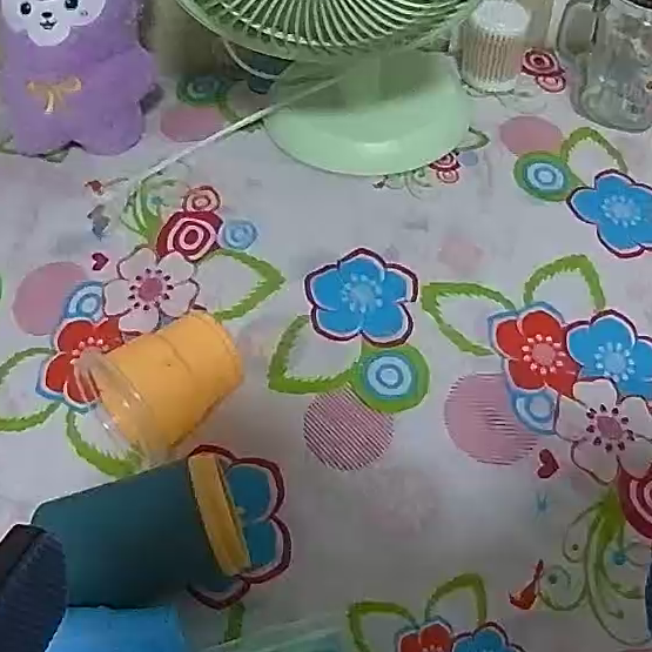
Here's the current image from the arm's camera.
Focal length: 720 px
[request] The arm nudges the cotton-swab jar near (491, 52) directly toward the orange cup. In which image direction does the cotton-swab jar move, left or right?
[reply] left
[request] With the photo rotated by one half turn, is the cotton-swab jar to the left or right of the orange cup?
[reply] left
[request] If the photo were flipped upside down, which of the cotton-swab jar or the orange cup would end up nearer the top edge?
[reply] the orange cup
